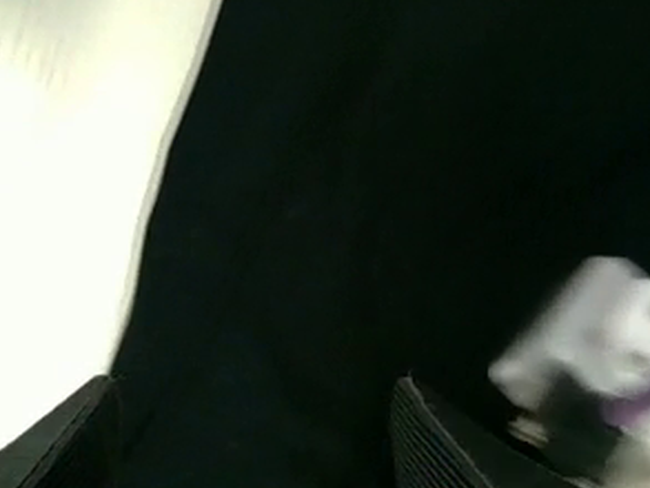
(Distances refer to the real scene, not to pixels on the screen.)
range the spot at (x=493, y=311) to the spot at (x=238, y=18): 5.6 in
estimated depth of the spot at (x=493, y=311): 13.1 in
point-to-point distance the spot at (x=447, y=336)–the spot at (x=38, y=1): 7.5 in
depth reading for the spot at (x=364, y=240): 12.8 in
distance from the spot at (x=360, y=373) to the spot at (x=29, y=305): 5.1 in
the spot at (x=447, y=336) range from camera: 13.2 in
